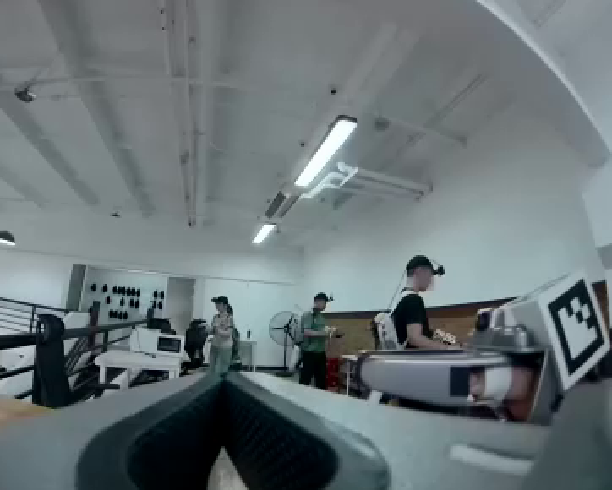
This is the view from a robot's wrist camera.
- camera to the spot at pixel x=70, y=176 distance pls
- 140.2 inches
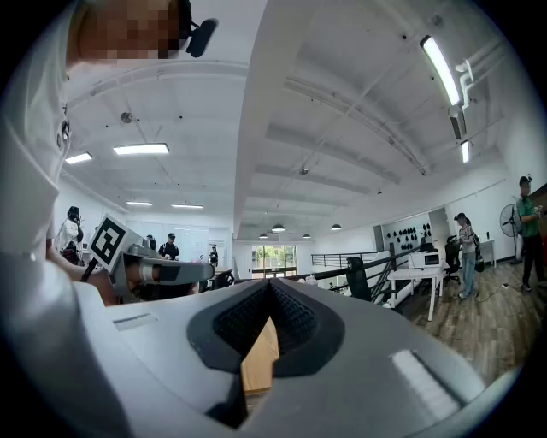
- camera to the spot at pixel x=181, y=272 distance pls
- 5.6 inches
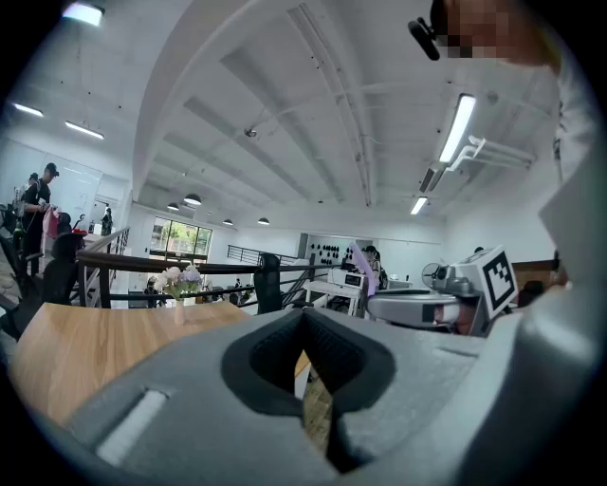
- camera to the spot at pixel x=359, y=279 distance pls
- 91.0 inches
